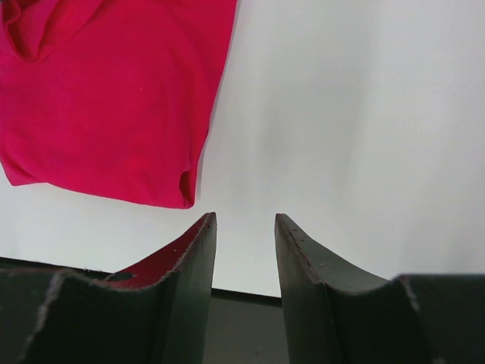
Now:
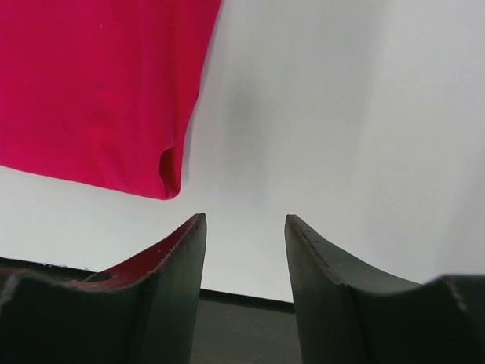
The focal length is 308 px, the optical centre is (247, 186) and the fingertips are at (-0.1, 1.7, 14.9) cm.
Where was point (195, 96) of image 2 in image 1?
[206, 130]
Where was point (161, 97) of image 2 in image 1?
[181, 133]
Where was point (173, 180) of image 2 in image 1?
[189, 195]
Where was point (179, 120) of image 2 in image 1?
[194, 149]
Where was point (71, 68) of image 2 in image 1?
[117, 114]
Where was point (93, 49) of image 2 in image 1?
[133, 100]
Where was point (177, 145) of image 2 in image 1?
[192, 168]
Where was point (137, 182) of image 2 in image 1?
[162, 196]
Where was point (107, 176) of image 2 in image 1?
[140, 193]
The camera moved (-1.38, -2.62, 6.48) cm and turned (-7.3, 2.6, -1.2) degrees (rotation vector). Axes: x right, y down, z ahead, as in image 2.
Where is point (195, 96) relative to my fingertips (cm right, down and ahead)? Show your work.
In image 1: (206, 130)
Lens distortion: small
With the camera's turn undone = (206, 130) rotated by (7.3, -2.6, 1.2) degrees = (192, 87)
Parallax in y = 87 - 96 = -9 px, too small to triangulate
Depth by eye ~ 21.2 cm
Right of the camera = (x - centre x) * depth / focal length = (195 - 247) * 21.2 / 308 = -3.6 cm
Down from the camera = (y - centre y) * depth / focal length = (96 - 186) * 21.2 / 308 = -6.2 cm
Offset = (right, down, depth) - fingertips = (-3.6, -6.2, 21.2) - (-0.1, 1.7, 14.9) = (-3.5, -7.9, 6.3) cm
If I closed now, would that point be between the fingertips? no
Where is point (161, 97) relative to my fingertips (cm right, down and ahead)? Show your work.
In image 1: (181, 133)
Lens distortion: small
With the camera's turn undone = (181, 133) rotated by (7.3, -2.6, 1.2) degrees = (165, 89)
Parallax in y = 89 - 97 = -8 px, too small to triangulate
Depth by eye ~ 20.7 cm
Right of the camera = (x - centre x) * depth / focal length = (161 - 247) * 20.7 / 308 = -5.8 cm
Down from the camera = (y - centre y) * depth / focal length = (97 - 186) * 20.7 / 308 = -6.0 cm
Offset = (right, down, depth) - fingertips = (-5.8, -6.0, 20.7) - (-0.1, 1.7, 14.9) = (-5.7, -7.7, 5.8) cm
If I closed now, would that point be between the fingertips? no
